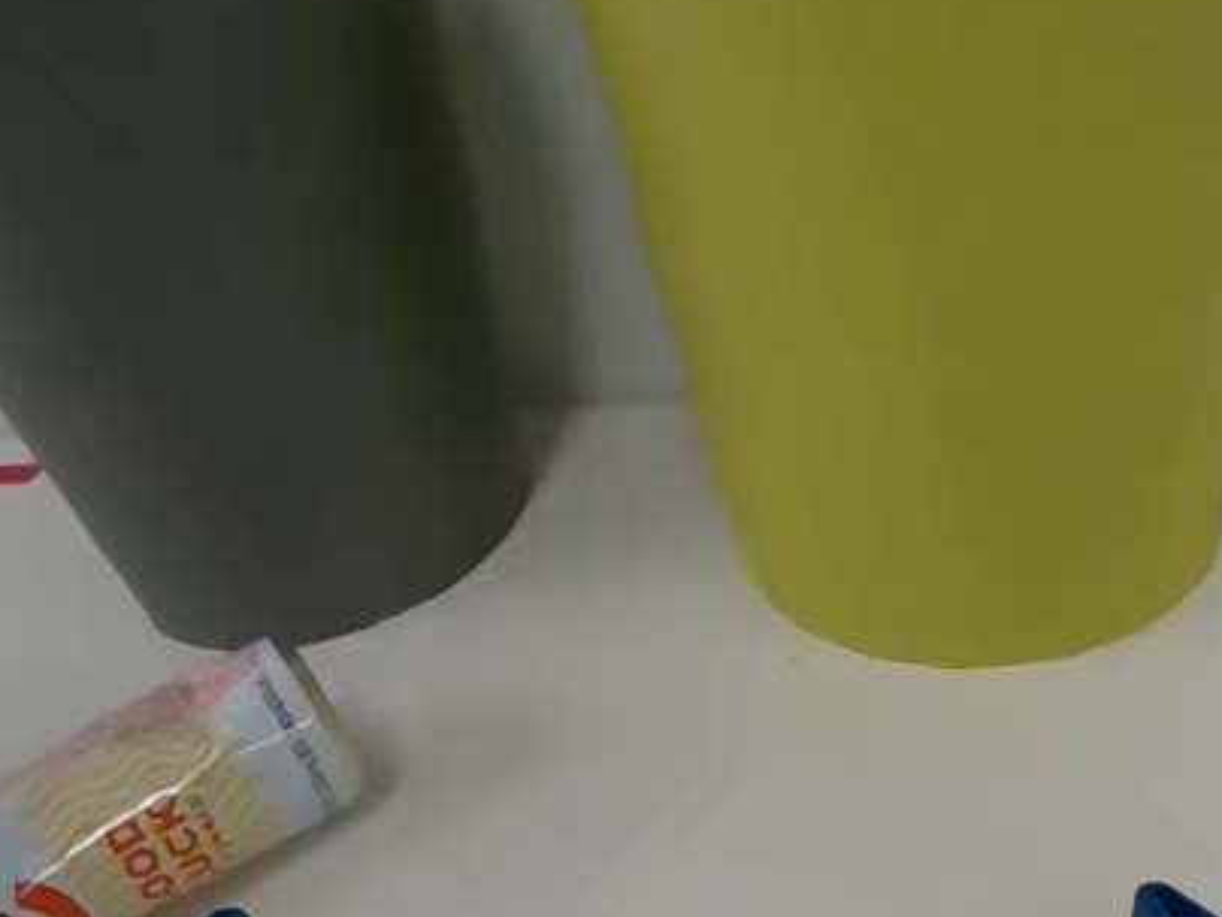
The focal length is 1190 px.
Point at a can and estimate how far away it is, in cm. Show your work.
Position in the image: (152, 821)
Opposite edges: (82, 730), (176, 900)
Apparent size = √((176 - 82)² + (900 - 730)²) = 194 px
Actual size ≈ 5.1 cm
Distance from the camera = focal length · actual size / apparent size = 1190 · 5.1 / 194 = 31.3 cm
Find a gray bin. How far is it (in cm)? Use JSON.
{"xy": [264, 270], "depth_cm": 33.4}
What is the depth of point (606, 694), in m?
0.36
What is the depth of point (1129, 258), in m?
0.26
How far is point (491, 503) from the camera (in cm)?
43.3
